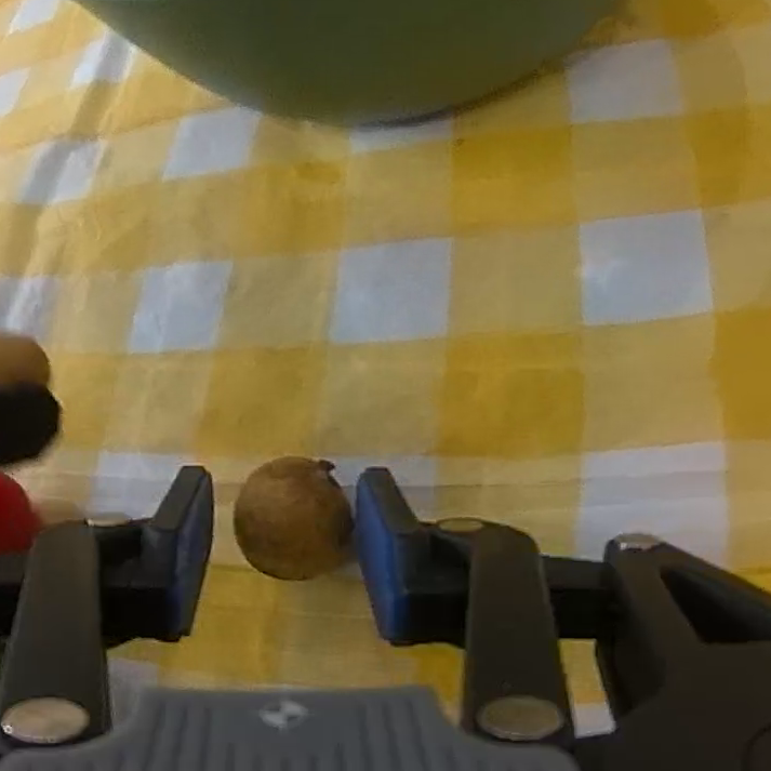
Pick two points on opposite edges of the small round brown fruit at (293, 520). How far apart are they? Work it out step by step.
Physical span ~ 2.3 cm
Endpoints: (293, 457), (293, 580)
Span in pixels = 580 - 457 = 123 px
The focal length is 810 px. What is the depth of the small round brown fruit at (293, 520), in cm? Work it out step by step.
Distance from the camera = focal length * physical span / span in pixels = 810 * 2.3 / 123 = 15.1 cm
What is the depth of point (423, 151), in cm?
21.4
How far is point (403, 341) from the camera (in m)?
0.19
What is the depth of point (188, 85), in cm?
27.0
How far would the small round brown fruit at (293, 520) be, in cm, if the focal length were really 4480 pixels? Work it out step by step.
Distance from the camera = focal length * physical span / span in pixels = 4480 * 2.3 / 123 = 83.8 cm
